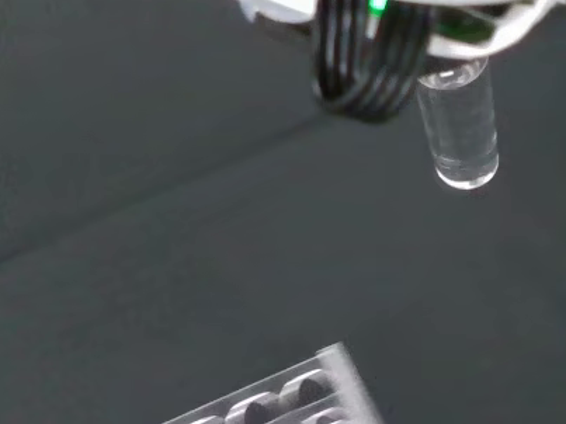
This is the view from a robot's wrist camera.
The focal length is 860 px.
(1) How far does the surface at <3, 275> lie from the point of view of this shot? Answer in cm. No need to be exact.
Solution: The surface at <3, 275> sits about 50 centimetres away.
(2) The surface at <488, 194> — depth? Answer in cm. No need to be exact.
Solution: Estimated at 47 centimetres.
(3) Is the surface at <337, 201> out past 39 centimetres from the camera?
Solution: yes
